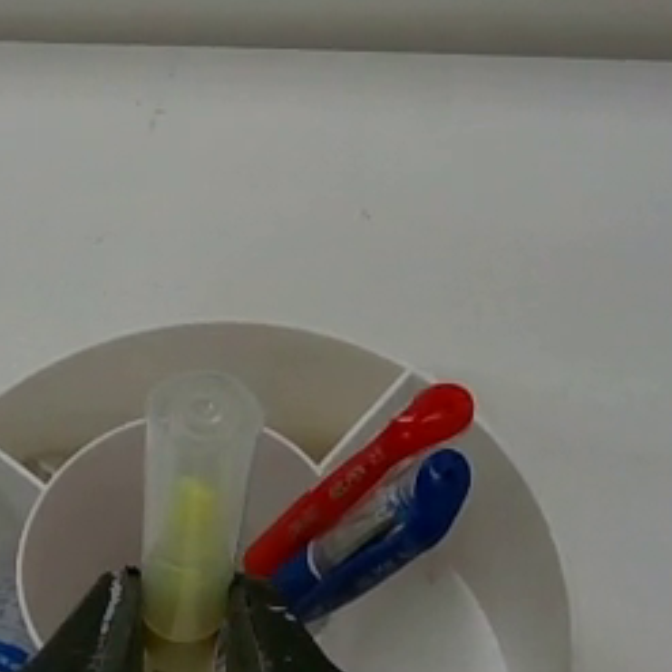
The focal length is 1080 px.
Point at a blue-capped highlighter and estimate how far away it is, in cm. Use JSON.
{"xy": [412, 510], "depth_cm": 15.6}
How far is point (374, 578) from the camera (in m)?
0.168
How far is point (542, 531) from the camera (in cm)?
22.1
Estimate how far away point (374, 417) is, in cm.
23.5
